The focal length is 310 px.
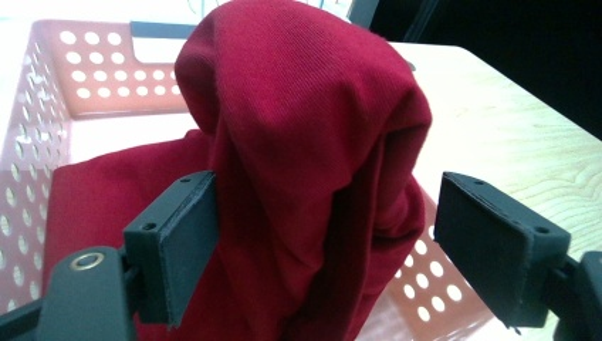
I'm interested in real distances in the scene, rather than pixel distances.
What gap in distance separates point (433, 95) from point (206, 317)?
456 millimetres

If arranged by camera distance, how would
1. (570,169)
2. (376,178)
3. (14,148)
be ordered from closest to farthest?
(376,178) → (14,148) → (570,169)

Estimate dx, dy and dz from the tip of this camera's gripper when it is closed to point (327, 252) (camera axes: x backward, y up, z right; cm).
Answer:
(-0.2, -2.3, 0.0)

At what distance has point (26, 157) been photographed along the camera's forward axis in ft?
0.53

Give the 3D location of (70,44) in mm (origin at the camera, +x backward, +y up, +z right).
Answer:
(-237, 98, -179)

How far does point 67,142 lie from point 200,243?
0.744ft

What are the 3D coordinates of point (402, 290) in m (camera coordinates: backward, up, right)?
(-0.208, -0.081, 0.069)

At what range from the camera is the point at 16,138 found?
155mm

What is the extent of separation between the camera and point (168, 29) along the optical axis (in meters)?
0.26

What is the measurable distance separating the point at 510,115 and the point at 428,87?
142 millimetres

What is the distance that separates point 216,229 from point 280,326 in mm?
63

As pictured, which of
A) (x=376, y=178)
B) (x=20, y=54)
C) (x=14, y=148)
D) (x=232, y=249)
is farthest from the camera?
(x=20, y=54)

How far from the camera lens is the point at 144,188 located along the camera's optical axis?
0.18 metres

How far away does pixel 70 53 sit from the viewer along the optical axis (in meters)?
0.24

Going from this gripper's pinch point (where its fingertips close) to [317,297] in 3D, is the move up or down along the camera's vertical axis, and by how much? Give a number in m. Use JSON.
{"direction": "down", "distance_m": 0.044}

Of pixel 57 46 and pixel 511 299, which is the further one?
pixel 57 46

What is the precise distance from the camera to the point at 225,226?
0.11 m

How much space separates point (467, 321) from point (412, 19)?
1.78m

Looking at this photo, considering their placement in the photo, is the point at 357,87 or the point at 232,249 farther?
the point at 232,249

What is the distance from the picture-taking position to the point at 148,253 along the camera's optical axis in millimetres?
64

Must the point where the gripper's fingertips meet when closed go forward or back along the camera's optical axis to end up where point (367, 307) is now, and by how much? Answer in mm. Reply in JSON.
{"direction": "forward", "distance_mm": 52}

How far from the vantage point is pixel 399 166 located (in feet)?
0.29

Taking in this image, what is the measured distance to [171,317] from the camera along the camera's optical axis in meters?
0.07

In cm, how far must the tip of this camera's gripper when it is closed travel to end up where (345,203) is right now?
1.3

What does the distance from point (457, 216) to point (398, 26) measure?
1.79 meters

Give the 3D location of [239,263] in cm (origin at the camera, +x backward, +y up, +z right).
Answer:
(-12.1, -3.6, -2.4)

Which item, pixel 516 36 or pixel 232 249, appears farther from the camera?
pixel 516 36
